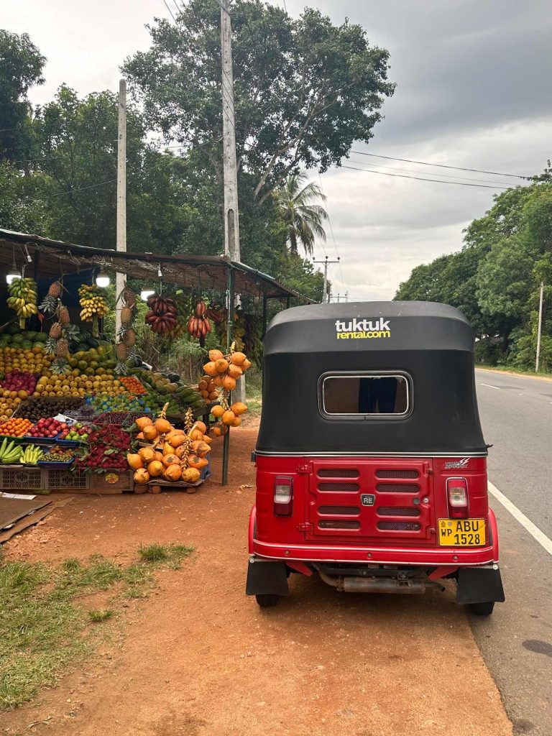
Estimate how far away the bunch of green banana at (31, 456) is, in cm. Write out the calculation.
Edge pixels: (20, 455), (43, 455)
True size ≈ 29.5 cm
Size in pixels = 43 - 20 = 23 px
Focal length ≈ 580 px
Depth = focal length * true size / size in pixels = 580 * 29.5 / 23 = 743.9 cm
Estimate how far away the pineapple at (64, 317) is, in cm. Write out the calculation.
Edge pixels: (61, 303), (65, 327)
True size ≈ 36.4 cm
Size in pixels = sqrt((65 - 61)^2 + (327 - 303)^2) = 24 px
Depth = focal length * true size / size in pixels = 580 * 36.4 / 24 = 879.7 cm
